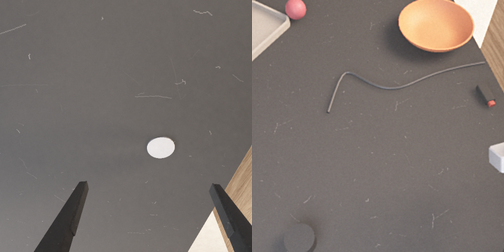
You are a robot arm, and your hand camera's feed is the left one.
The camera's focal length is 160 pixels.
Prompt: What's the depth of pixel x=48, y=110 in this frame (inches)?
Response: About 5.1 in from the camera.

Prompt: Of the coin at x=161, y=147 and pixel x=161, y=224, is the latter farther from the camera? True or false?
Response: true

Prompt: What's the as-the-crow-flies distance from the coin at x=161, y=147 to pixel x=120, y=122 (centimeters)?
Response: That's roughly 4.2 cm.

